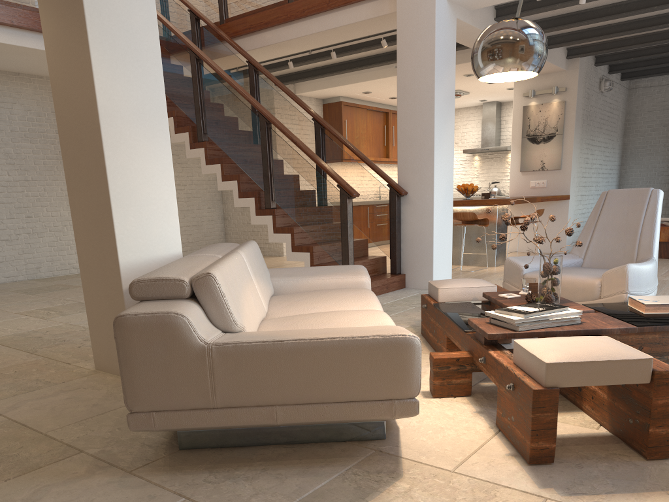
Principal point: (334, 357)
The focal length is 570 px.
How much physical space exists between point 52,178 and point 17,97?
44.7 inches

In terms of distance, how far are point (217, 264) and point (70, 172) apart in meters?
1.49

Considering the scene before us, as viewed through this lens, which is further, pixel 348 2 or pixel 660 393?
pixel 348 2

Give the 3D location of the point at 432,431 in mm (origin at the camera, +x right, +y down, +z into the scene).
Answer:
(437, 328, 2530)

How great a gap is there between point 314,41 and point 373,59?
1.91 meters

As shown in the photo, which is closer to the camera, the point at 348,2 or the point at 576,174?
the point at 348,2

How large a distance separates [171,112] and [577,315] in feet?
18.6

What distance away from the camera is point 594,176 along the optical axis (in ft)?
32.8

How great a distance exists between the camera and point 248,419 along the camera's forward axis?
2141 millimetres

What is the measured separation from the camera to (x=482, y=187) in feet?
41.6

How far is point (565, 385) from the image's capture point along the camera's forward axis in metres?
2.10

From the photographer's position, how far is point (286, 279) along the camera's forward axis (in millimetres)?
3949

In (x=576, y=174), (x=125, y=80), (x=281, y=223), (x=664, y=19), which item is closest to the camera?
(x=125, y=80)

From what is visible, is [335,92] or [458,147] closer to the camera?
[335,92]

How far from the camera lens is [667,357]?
293 cm

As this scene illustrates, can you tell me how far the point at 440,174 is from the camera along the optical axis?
6.01m

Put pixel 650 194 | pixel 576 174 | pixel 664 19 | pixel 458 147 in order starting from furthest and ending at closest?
pixel 458 147, pixel 576 174, pixel 664 19, pixel 650 194

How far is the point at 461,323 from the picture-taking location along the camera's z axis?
10.4ft

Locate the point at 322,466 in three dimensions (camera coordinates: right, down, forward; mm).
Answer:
(-47, 428, 2236)

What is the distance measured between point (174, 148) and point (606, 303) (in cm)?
877

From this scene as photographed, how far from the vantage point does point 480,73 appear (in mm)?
2457

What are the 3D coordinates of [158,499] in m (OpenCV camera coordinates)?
(-0.63, 0.51, 2.03)

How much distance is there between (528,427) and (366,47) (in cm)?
694
